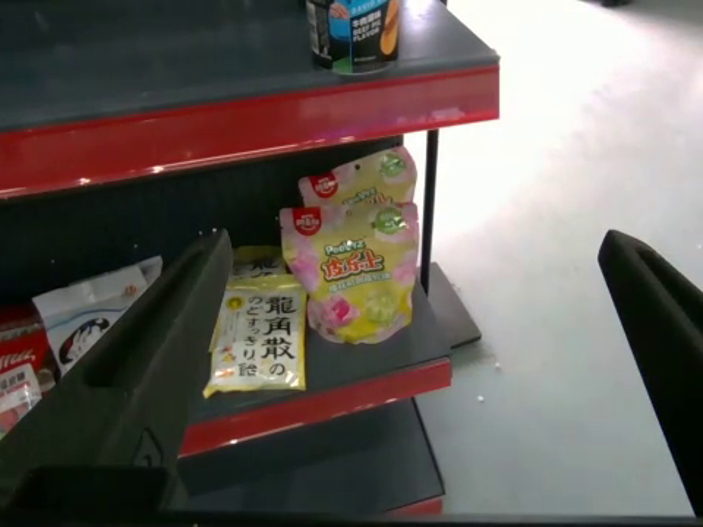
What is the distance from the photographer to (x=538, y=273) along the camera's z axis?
152.5 cm

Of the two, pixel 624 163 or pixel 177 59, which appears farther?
pixel 624 163

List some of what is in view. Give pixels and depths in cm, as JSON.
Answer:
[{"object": "white bag", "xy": [94, 311], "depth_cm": 69.0}, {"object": "yellow bag", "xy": [261, 337], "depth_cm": 67.6}]

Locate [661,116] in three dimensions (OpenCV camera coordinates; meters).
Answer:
(1.406, -0.669, 2.101)

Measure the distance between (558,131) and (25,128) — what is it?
2.108 meters

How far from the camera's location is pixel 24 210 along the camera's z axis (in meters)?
0.738

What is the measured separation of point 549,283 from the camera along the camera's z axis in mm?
1495

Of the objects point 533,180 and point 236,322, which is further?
point 533,180

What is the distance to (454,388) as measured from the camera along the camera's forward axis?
1264mm

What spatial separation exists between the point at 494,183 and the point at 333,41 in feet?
5.263

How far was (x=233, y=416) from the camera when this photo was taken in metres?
0.629

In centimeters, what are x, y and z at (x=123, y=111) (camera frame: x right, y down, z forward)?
(-14.9, -10.0, 32.3)

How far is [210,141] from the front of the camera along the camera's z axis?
33.7 centimetres

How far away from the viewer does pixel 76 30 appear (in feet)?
1.481

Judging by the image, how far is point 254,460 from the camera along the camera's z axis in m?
1.000

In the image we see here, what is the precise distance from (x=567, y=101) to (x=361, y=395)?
2061 mm

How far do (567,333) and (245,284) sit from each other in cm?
102.5

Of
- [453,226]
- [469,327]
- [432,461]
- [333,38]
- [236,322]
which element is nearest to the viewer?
[333,38]
